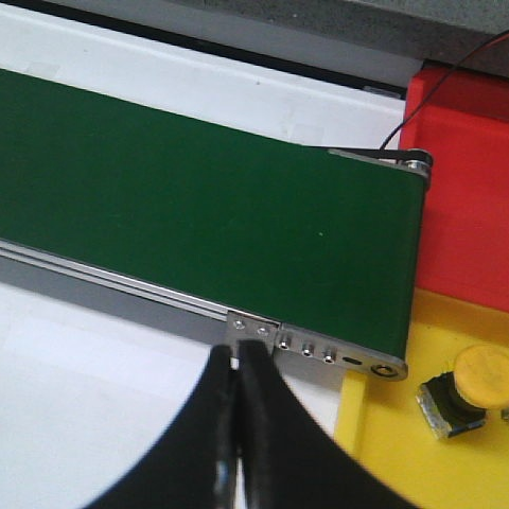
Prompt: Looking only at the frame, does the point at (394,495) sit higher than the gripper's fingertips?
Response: no

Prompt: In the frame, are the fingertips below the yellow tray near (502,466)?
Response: no

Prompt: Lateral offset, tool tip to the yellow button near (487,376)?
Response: right by 14.2 centimeters

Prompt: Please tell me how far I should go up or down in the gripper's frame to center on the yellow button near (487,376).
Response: down by 10.9 centimeters

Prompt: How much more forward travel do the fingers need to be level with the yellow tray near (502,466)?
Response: 17.7 centimeters

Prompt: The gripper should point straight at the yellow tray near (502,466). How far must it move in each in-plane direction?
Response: right by 17.3 centimeters / down by 18.9 centimeters

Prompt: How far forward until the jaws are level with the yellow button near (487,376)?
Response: 16.1 centimeters

